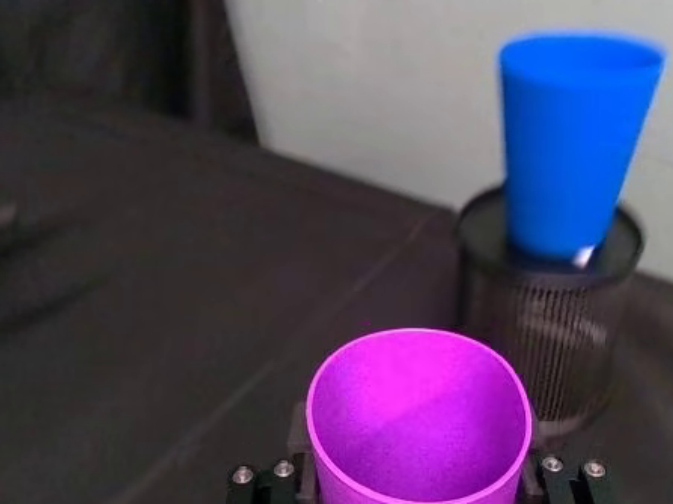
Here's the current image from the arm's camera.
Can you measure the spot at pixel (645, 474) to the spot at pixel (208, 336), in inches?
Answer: 9.8 in
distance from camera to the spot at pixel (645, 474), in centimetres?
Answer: 26.7 cm
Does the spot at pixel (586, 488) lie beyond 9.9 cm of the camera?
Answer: yes
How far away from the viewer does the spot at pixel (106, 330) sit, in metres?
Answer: 0.386 m
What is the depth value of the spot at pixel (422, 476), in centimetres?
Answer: 17.0 cm
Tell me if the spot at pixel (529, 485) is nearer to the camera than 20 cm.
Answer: yes
